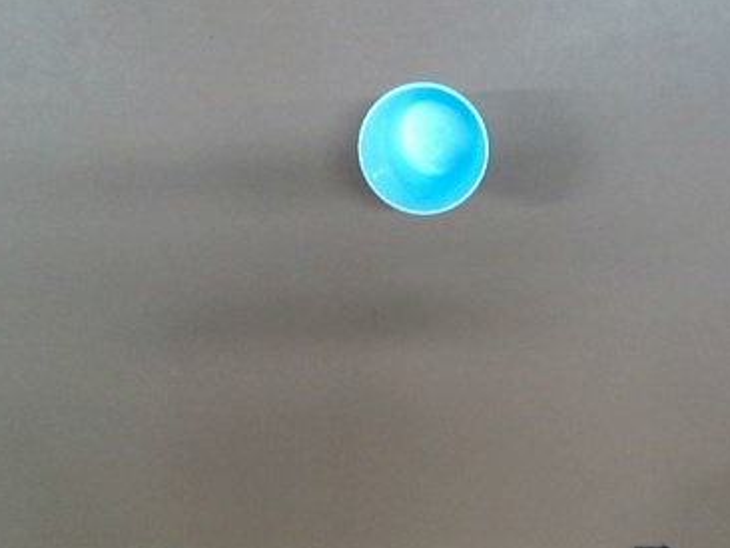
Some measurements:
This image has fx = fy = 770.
Prompt: Compute the depth of the point at (499, 371) in camera coordinates.
Response: 21.9 inches

Prompt: Which of the two, the point at (589, 134) or the point at (152, 461), is further from the camera?
Response: the point at (152, 461)

Prompt: Tell me the distance from the viewpoint to the point at (40, 449).
Response: 25.7 inches

Prompt: What's the camera's distance to the point at (102, 343)?
Response: 24.2 inches

Prompt: Estimate the distance from the camera to the point at (294, 447).
Response: 23.8 inches

